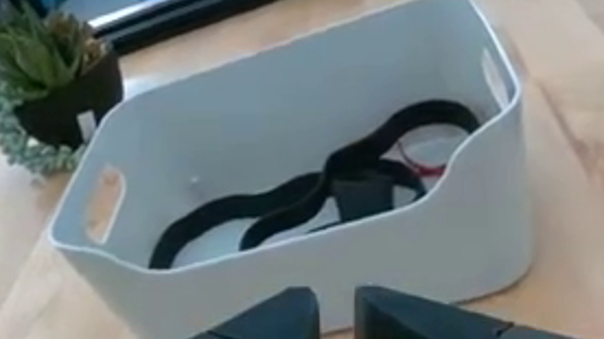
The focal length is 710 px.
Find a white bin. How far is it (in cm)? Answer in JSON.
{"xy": [239, 127], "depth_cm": 39.0}
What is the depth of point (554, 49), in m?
0.42
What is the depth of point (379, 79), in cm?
37.0
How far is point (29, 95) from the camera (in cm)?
53.0
